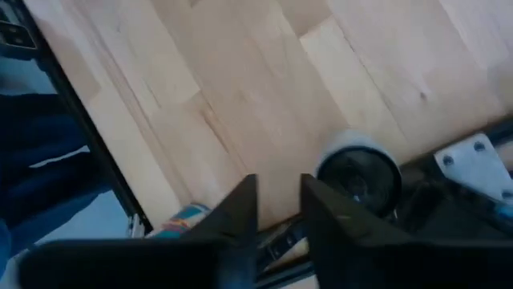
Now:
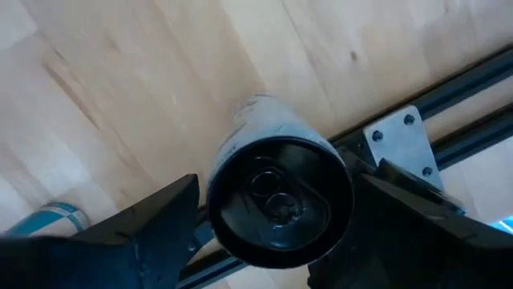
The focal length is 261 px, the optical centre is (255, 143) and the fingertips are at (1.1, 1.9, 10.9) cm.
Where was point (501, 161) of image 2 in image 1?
out of view
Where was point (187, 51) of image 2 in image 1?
[290, 98]
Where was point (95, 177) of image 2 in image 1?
[222, 186]
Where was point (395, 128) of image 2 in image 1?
[465, 154]
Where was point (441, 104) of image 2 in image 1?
[510, 134]
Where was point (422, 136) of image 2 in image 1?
[494, 162]
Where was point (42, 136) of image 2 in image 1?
[194, 159]
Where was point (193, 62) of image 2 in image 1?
[294, 105]
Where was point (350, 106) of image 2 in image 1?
[422, 136]
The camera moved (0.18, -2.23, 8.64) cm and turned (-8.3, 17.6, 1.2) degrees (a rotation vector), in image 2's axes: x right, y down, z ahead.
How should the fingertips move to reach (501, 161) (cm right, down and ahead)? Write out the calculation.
In image 1: out of view, so can't triangulate
Depth by eye ≈ 25.1 cm
Right of the camera ≈ 24.0 cm
Down from the camera ≈ 1.8 cm
Offset = (right, down, depth) − fingertips = (24.0, 1.8, 25.1) − (1.1, 1.9, 10.9) = (22.9, -0.1, 14.2) cm
Is that point where the fingertips would close? no
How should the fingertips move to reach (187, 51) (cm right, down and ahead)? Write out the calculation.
In image 1: (290, 98)
Lens distortion: small, but the parallax is too slight for a reliable depth
Depth by eye ≈ 22.5 cm
Right of the camera = (x − centre x) × depth / focal length = (187 − 255) × 22.5 / 261 = -5.9 cm
Down from the camera = (y − centre y) × depth / focal length = (51 − 143) × 22.5 / 261 = -7.9 cm
Offset = (right, down, depth) − fingertips = (-5.9, -7.9, 22.5) − (1.1, 1.9, 10.9) = (-7.0, -9.8, 11.6) cm
Is that point where the fingertips would close? no
